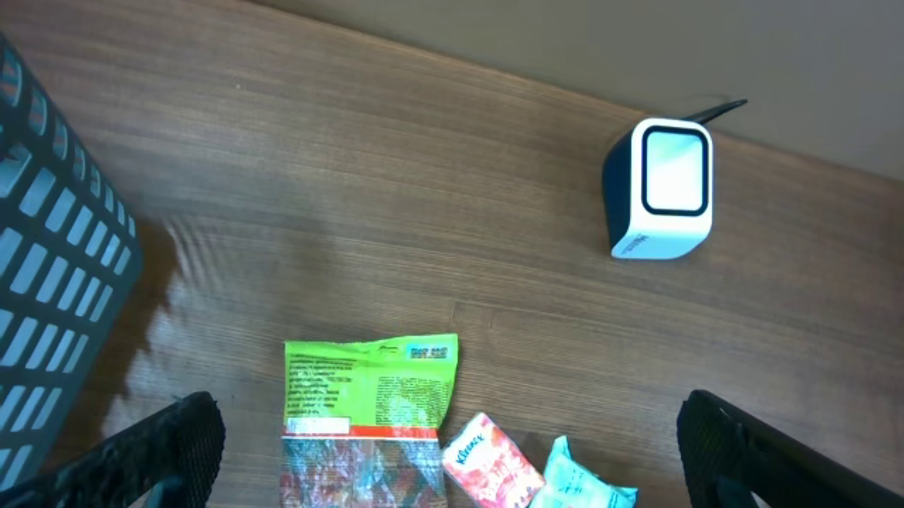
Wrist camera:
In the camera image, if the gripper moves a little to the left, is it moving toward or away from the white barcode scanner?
Away from.
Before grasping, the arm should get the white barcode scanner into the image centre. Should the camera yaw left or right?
Right.
